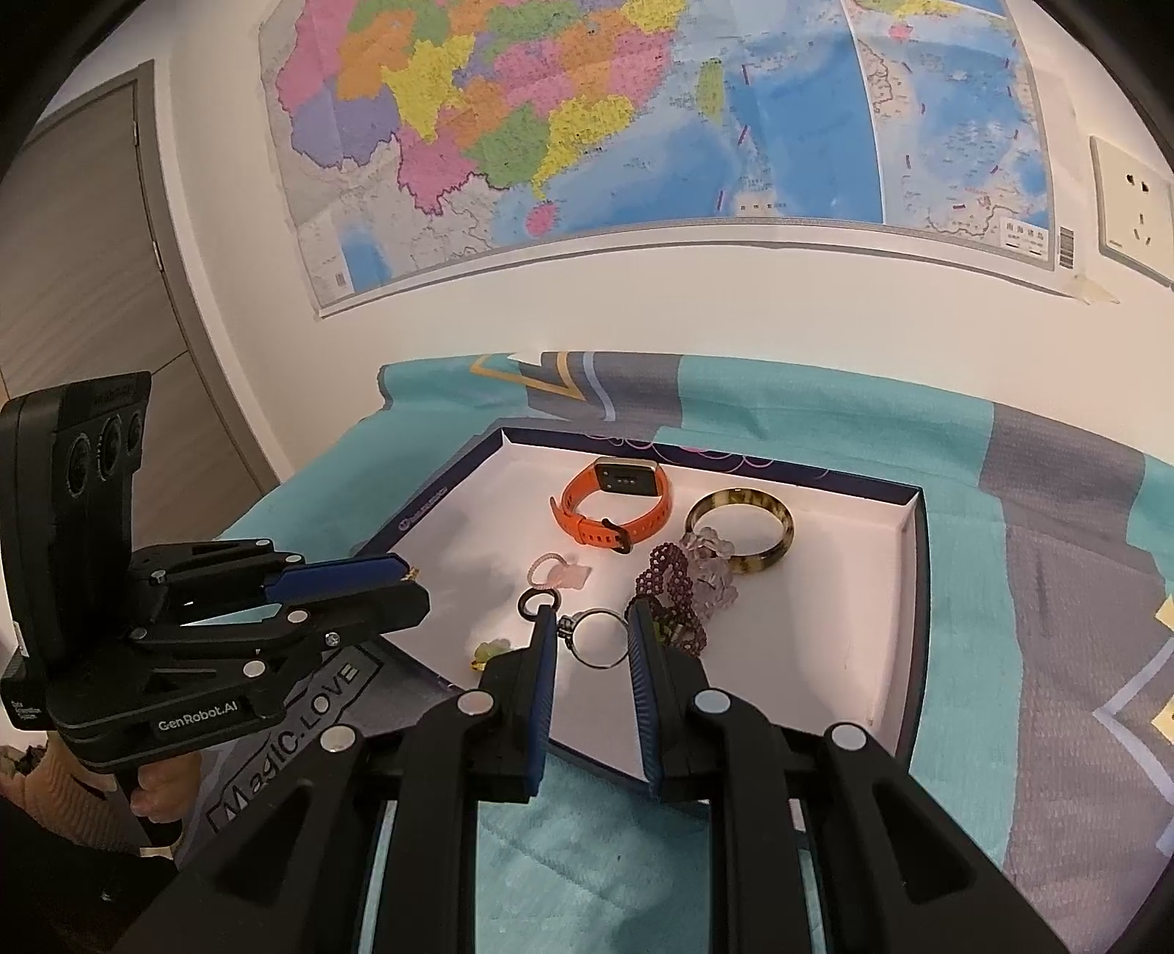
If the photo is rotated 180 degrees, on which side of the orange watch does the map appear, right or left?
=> Right.
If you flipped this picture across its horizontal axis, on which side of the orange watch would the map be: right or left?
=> Left.
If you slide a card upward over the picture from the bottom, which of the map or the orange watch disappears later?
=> The map.
